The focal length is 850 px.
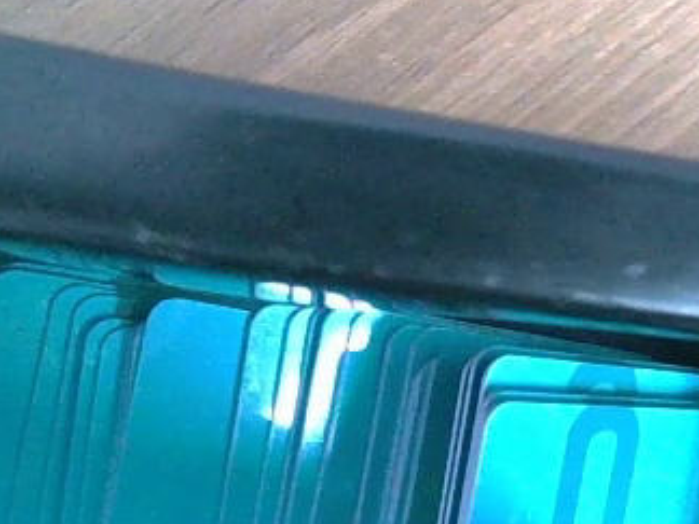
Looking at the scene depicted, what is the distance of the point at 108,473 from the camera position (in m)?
0.100

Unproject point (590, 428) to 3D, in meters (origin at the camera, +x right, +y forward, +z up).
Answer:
(0.028, 0.096, -0.020)

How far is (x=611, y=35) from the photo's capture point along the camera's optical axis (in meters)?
0.124

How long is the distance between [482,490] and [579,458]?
0.043 feet

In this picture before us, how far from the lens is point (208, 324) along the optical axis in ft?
0.326

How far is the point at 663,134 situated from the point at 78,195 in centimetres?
10.0

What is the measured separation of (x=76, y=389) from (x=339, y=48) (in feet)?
0.190

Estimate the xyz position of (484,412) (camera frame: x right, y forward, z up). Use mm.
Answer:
(15, 93, -17)

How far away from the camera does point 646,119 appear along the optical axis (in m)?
0.125

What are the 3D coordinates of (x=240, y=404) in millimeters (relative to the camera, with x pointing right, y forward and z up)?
(-12, 99, -17)

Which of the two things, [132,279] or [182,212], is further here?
[132,279]

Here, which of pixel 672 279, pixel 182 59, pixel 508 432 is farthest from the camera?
pixel 182 59

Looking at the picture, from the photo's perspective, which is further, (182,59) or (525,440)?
(182,59)

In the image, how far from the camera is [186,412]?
0.326ft

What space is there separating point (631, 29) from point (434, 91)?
0.031 meters

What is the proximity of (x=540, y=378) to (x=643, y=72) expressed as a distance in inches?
2.21

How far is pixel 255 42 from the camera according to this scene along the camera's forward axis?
0.402 feet

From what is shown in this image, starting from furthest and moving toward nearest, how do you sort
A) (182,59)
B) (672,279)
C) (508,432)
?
(182,59)
(508,432)
(672,279)

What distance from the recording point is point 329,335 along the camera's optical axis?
3.92 inches

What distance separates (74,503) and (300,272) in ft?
0.216

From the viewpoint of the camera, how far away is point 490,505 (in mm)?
92

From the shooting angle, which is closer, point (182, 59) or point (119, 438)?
point (119, 438)

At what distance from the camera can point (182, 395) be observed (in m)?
0.099
